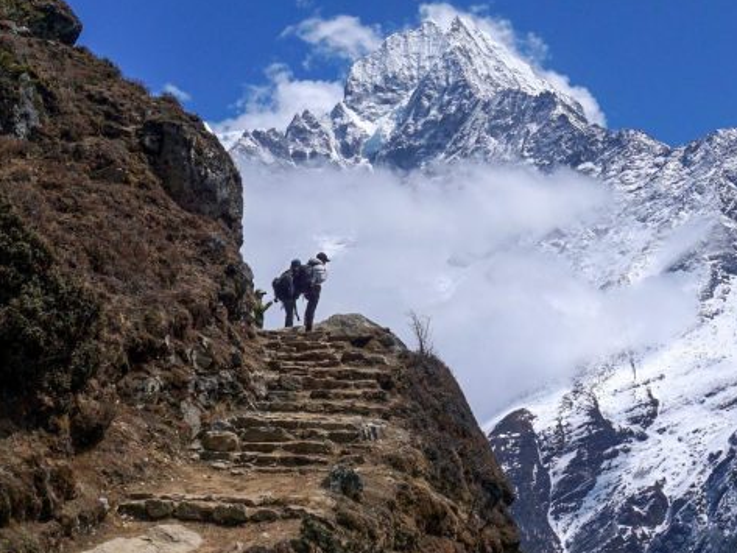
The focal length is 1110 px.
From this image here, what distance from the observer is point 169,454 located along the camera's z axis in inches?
710

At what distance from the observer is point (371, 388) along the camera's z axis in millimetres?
23250

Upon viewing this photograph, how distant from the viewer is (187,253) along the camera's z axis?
24231mm

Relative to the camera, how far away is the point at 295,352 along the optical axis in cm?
2587

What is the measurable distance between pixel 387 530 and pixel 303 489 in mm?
1389

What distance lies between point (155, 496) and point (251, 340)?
9.83 m

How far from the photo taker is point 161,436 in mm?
18208

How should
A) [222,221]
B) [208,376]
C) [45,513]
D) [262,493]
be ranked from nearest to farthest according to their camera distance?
[45,513] < [262,493] < [208,376] < [222,221]

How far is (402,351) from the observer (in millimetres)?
26428

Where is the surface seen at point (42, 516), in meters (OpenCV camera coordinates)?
(-3.97, 2.93, 13.58)

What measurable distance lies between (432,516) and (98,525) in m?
6.04

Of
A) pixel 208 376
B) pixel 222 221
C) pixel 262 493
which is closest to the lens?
pixel 262 493

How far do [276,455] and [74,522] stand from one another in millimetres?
5198

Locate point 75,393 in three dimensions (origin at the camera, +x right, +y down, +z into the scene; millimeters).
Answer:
(-4083, 1630, 15526)

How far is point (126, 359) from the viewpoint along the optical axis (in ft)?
60.3

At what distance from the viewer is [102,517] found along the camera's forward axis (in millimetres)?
14744

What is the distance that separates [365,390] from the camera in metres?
23.1

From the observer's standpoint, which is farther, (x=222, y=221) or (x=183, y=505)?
(x=222, y=221)

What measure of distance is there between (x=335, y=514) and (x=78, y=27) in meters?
19.9

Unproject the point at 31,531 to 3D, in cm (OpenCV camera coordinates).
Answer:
(-397, 302, 1314)

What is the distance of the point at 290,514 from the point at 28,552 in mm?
3685

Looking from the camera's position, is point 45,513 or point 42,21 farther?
point 42,21

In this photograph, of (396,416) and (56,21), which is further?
(56,21)
